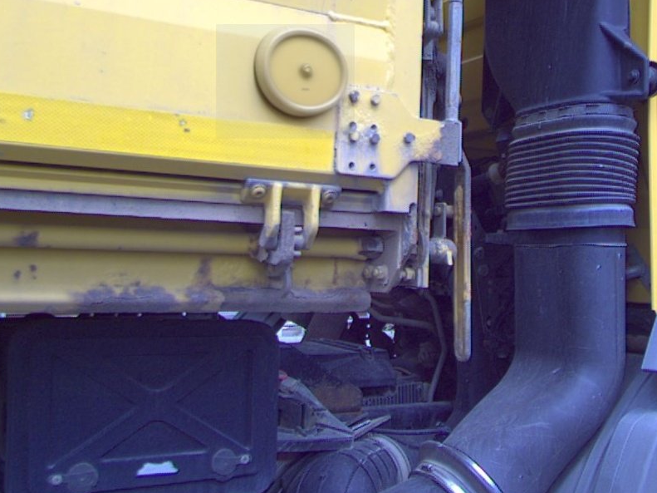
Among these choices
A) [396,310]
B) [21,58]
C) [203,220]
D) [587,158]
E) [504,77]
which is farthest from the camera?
[396,310]

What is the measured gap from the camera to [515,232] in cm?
168

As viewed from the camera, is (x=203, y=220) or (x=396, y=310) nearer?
(x=203, y=220)

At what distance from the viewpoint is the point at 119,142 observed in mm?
1385

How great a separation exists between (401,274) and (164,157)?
4.57 ft

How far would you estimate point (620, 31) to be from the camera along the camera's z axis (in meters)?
1.71

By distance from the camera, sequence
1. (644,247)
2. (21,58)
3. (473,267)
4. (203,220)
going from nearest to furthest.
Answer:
(203,220) → (21,58) → (644,247) → (473,267)

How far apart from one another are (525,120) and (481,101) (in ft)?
1.66

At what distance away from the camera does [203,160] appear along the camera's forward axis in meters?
1.44

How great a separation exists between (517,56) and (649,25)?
1.00ft

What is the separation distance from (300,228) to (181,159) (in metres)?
0.30

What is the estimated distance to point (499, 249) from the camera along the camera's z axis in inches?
70.2

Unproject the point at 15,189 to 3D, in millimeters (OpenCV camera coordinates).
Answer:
(-419, -74, 1124)

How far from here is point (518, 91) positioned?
1734 mm

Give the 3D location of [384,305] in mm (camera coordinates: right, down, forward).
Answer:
(191, 188, 2694)

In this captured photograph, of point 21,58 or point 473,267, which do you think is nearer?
point 21,58

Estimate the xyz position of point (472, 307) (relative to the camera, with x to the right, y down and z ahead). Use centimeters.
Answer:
(36, 15, 204)

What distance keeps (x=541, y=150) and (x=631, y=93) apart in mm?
199

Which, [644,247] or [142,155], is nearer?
[142,155]

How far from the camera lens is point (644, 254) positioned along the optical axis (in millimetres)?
1538

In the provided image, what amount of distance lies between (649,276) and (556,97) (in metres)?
0.40

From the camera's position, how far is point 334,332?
328cm

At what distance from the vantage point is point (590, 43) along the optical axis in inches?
62.5
